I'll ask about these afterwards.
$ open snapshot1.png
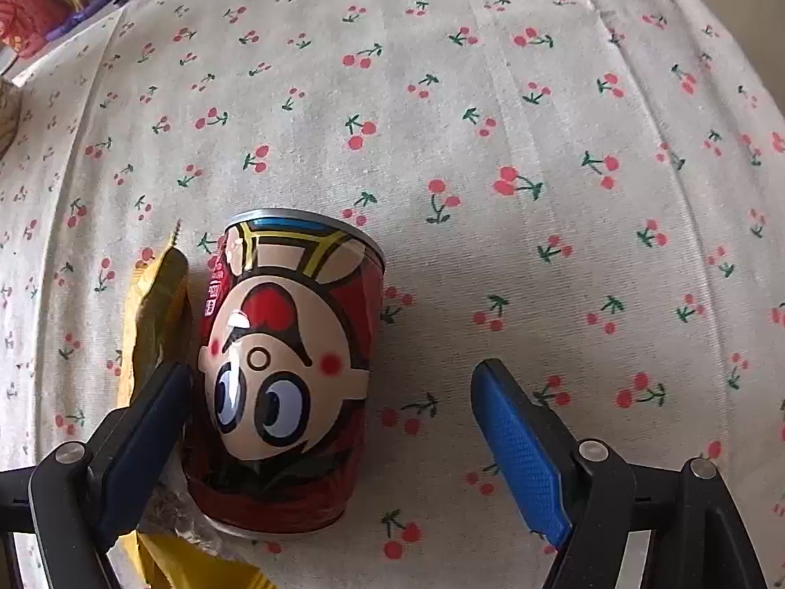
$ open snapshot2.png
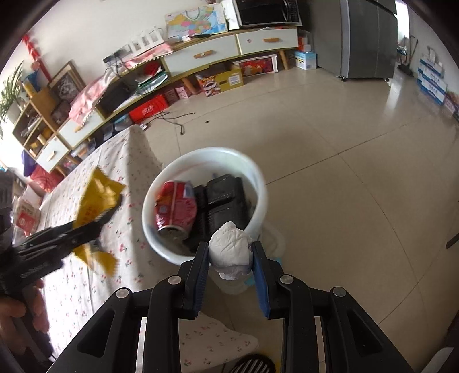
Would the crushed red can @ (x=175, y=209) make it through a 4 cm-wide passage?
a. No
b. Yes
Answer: a
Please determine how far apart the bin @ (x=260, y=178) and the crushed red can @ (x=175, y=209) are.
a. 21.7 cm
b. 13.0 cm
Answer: b
